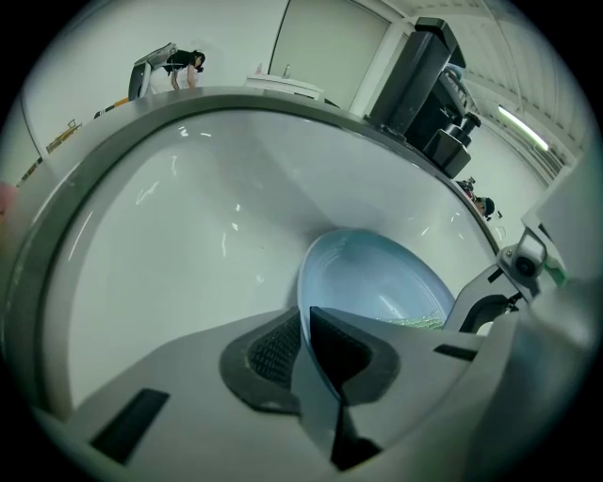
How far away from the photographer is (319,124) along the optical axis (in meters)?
0.107

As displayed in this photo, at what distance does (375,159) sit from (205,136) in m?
0.165

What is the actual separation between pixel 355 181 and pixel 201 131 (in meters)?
0.154

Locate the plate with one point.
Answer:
(378, 282)

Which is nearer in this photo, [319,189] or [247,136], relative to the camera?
[247,136]

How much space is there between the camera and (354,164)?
0.454 feet

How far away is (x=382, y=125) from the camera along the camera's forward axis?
5.26 inches

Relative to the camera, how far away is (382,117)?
13.0cm

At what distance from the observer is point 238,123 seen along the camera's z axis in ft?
0.291

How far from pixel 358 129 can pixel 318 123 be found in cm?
4.2

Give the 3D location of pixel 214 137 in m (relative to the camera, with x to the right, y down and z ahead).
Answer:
(-0.065, -0.076, 0.083)

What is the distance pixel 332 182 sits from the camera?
14.6 cm

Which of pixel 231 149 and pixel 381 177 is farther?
pixel 381 177

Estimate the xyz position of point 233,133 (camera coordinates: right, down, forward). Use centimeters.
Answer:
(-5.4, -8.3, 9.0)

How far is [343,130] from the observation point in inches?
4.48

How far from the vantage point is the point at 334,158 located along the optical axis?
0.130 m

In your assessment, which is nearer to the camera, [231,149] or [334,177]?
[231,149]

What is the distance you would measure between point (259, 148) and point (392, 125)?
16.4cm
